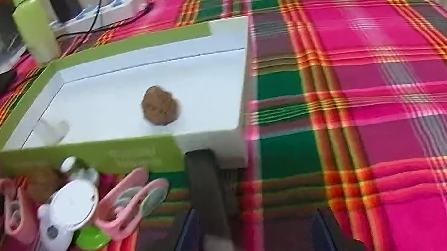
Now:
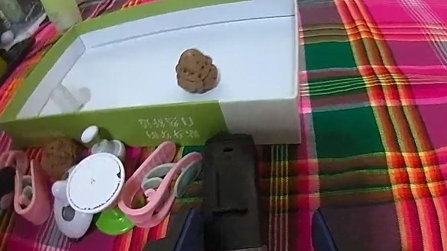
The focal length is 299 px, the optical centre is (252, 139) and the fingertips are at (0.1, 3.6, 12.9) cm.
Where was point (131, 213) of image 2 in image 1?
[107, 228]
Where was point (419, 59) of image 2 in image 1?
[364, 82]
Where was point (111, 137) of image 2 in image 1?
[87, 166]
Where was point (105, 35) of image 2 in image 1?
[80, 70]
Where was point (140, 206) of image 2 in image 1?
[113, 221]
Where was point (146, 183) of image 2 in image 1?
[118, 203]
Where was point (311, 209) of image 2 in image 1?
[256, 223]
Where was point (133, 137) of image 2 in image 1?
[106, 166]
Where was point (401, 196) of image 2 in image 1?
[336, 209]
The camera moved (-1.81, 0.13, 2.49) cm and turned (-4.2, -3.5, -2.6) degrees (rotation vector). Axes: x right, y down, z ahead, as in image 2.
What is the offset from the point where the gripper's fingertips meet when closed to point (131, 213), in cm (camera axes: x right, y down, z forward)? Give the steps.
Same point in image 1: (107, 228)
Lens distortion: too large to triangulate
Estimated depth ≈ 12.8 cm
Right of the camera ≈ -5.6 cm
Down from the camera ≈ 3.5 cm
From the fingertips = (right, down, depth) − fingertips = (-5.6, 3.5, 12.8) − (0.1, 3.6, 12.9) = (-5.7, -0.1, -0.1) cm
If I closed now, would that point be between the fingertips? no
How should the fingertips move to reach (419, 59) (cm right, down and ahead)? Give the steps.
Same point in image 1: (364, 82)
Lens distortion: too large to triangulate
Estimated depth ≈ 19.2 cm
Right of the camera ≈ 12.4 cm
Down from the camera ≈ -6.0 cm
From the fingertips = (right, down, depth) − fingertips = (12.4, -6.0, 19.2) − (0.1, 3.6, 12.9) = (12.3, -9.6, 6.3) cm
If I closed now, would that point be between the fingertips? no
